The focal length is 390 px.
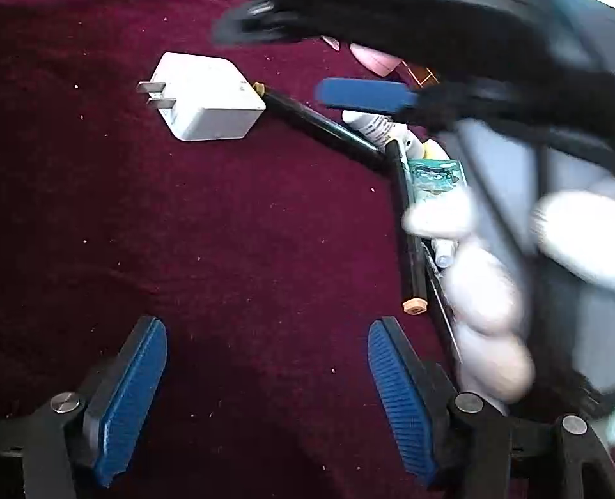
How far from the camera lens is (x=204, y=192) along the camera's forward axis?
6.67 inches

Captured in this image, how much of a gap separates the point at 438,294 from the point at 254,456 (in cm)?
16.7

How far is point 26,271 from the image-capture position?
99 mm

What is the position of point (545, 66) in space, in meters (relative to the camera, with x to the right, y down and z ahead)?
(0.059, -0.042, 0.074)

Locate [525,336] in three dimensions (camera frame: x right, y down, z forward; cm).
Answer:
(6.5, 2.6, 10.1)

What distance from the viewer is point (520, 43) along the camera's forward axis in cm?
7.5

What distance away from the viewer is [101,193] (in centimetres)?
13.3

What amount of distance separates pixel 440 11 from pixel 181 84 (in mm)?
128

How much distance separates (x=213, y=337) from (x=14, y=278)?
7.2 centimetres

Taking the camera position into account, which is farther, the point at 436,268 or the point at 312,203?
the point at 436,268

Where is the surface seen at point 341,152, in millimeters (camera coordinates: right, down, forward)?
(25, -71, 281)

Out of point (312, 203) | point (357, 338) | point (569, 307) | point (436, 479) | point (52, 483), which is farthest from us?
point (312, 203)

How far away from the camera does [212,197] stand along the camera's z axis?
0.566 ft

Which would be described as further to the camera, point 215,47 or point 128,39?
point 215,47

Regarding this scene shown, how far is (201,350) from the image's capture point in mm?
130

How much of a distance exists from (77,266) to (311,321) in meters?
0.10

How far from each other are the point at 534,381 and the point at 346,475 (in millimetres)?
83

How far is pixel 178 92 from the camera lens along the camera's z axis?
166 mm

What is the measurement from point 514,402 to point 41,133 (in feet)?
0.64

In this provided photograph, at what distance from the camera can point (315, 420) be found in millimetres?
146

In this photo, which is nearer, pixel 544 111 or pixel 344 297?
pixel 544 111

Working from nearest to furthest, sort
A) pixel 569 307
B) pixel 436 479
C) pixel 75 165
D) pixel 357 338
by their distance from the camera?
pixel 436 479
pixel 569 307
pixel 75 165
pixel 357 338

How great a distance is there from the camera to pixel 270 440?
0.420ft
